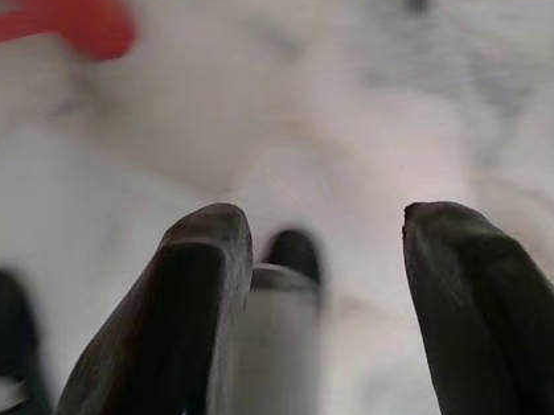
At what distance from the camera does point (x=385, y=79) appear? 59.2 centimeters.
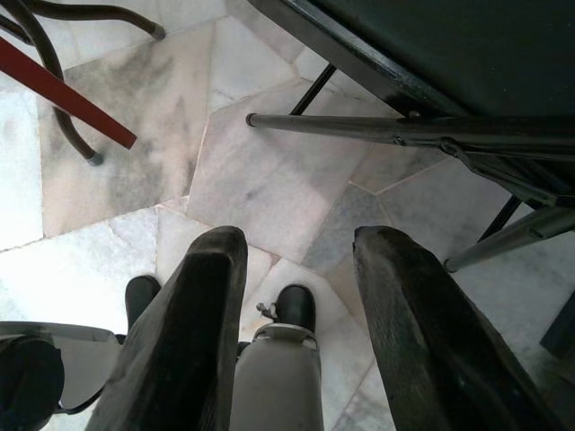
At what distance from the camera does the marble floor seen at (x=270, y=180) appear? 66.6 centimeters.
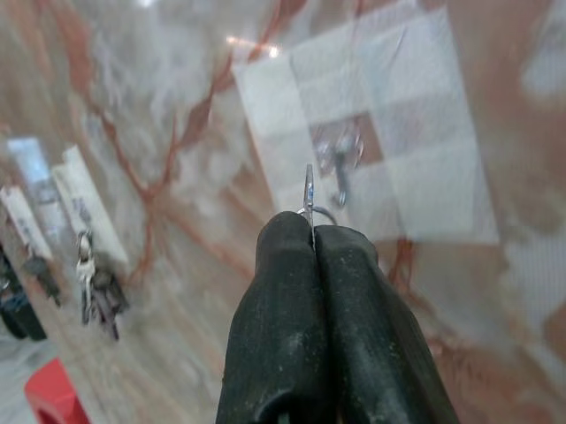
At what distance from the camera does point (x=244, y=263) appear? 23.1 centimeters.
